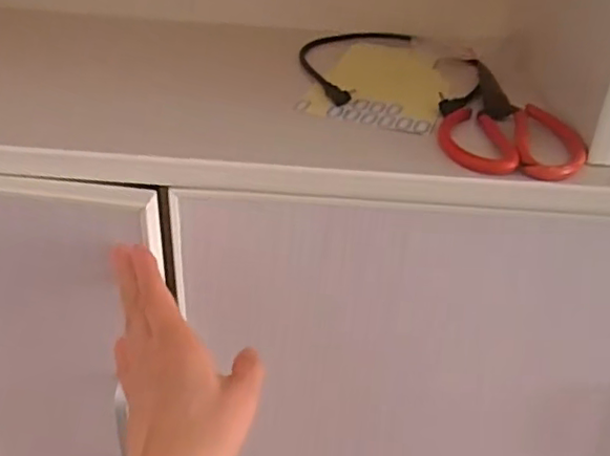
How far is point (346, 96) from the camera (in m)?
0.571
